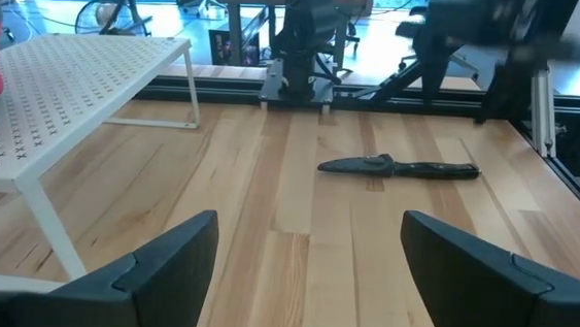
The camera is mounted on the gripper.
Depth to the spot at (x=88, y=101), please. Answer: approx. 29.6 centimetres
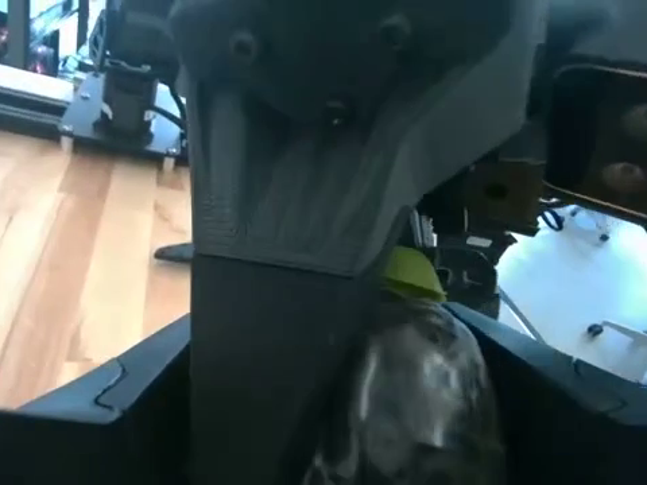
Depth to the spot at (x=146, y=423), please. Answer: approx. 6.2 centimetres
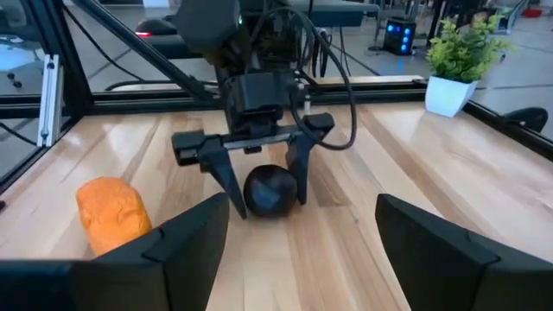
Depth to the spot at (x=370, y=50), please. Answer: approx. 432.7 centimetres
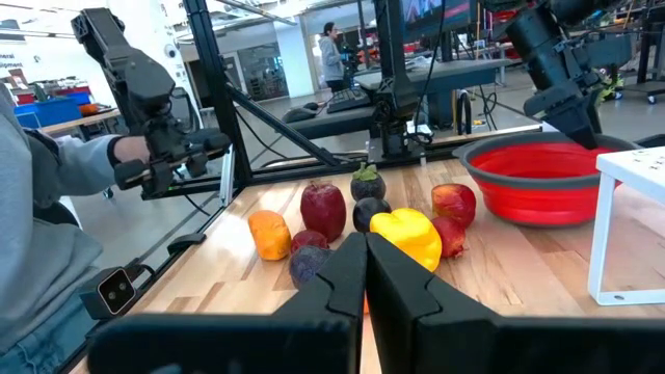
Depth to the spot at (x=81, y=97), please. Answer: approx. 285.2 centimetres
